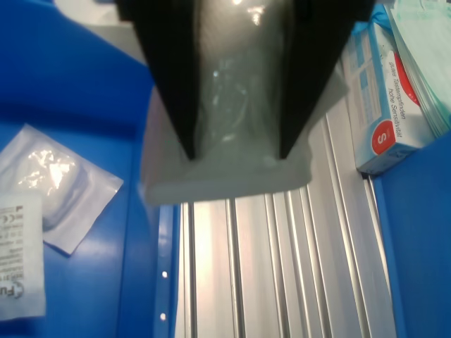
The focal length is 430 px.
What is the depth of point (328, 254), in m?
0.409
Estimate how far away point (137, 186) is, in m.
0.332
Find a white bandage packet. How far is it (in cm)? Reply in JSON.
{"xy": [22, 291], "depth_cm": 26.8}
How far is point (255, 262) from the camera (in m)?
0.377
